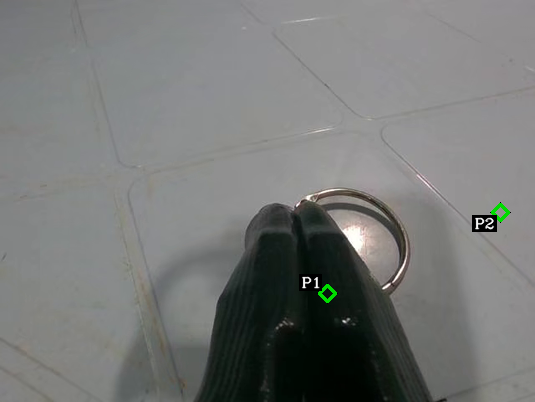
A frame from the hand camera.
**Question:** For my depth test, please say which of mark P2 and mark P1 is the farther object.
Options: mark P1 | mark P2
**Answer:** mark P2

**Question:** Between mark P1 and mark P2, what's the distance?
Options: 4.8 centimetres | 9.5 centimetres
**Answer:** 9.5 centimetres

